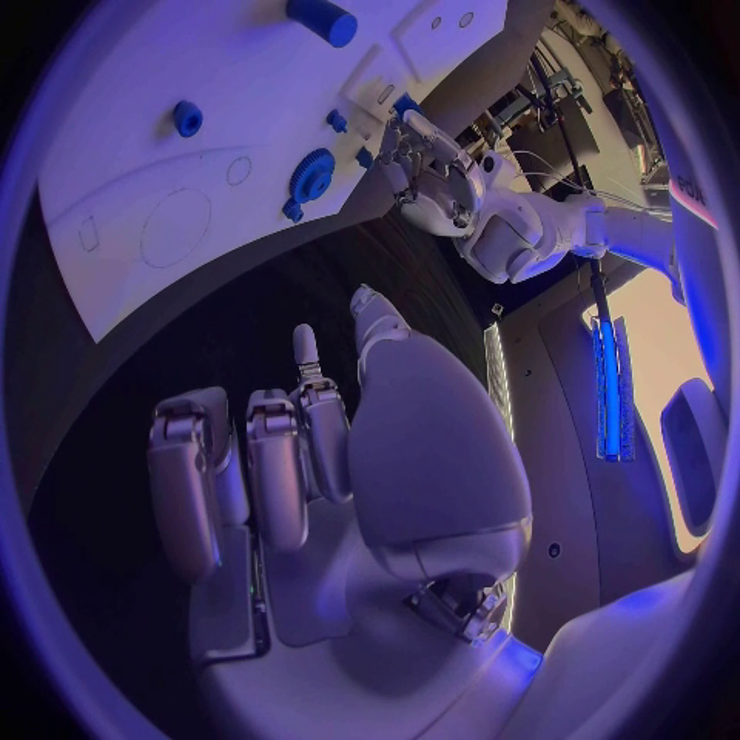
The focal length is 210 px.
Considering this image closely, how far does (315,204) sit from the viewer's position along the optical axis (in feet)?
0.90

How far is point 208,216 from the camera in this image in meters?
0.13

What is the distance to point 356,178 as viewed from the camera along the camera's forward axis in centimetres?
29.7

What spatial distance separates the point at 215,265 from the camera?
0.20 meters

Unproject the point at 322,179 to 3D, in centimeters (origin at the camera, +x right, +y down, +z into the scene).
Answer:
(-4.9, -17.8, 19.9)

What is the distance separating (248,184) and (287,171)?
0.05 meters

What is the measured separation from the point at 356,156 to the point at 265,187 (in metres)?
0.15

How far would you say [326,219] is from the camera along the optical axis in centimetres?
36.7

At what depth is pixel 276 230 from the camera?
0.795ft

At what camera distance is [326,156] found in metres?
0.18

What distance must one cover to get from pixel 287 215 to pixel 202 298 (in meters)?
0.14

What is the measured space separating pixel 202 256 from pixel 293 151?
12.4 centimetres

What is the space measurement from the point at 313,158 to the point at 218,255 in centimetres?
13.4

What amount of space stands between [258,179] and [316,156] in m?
0.07

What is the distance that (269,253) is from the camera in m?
0.29

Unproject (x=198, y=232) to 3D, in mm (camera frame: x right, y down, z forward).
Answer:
(-148, -98, 132)

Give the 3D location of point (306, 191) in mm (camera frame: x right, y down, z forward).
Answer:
(-69, -167, 201)

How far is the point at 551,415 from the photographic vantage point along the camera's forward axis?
1237 mm
